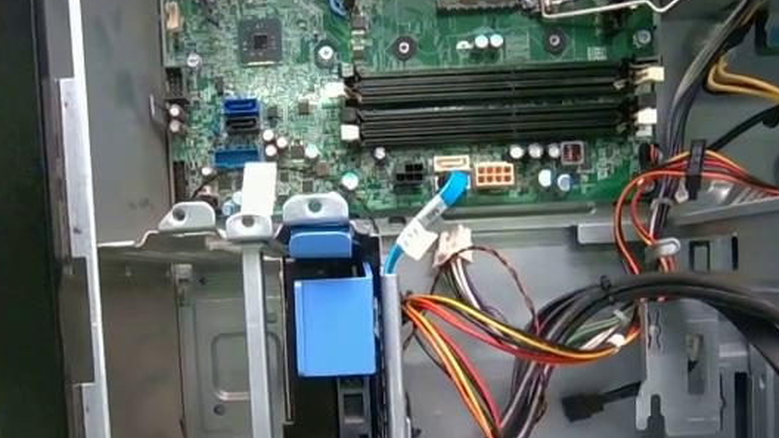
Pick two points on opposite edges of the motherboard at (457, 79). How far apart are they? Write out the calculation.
Actual size ~ 23.1 cm
Edge pixels: (167, 79), (644, 79)
Size in pixels = 644 - 167 = 477 px
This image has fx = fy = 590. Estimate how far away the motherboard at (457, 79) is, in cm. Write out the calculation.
Depth = focal length * actual size / size in pixels = 590 * 23.1 / 477 = 28.6 cm
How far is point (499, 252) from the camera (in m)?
0.31
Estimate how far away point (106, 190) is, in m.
0.22
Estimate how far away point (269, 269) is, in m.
0.17
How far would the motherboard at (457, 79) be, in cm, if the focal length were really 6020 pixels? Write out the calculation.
Depth = focal length * actual size / size in pixels = 6020 * 23.1 / 477 = 291.5 cm
